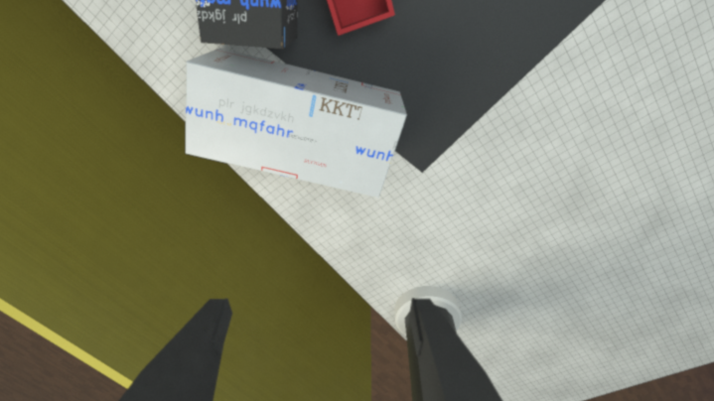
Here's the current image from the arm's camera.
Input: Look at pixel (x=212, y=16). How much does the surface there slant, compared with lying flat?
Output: about 0°
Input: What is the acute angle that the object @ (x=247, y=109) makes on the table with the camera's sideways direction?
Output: about 14°
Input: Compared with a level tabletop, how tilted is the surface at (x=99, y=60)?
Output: about 90°
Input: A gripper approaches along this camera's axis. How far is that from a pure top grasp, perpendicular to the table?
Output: about 31°
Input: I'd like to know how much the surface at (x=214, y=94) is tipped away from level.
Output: about 0°
